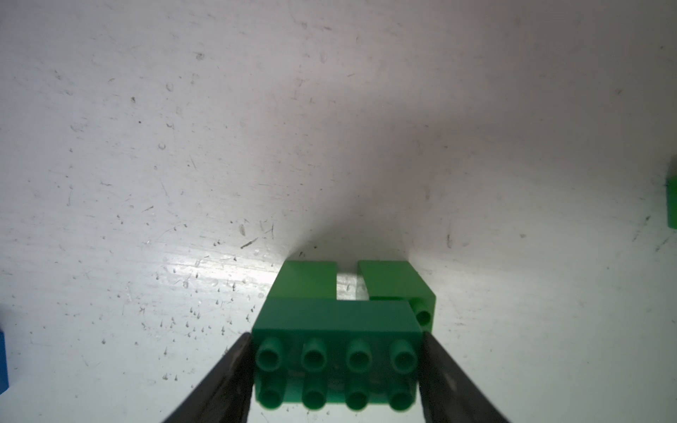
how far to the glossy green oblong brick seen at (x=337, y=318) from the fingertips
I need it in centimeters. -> My estimate: 1.5 cm.
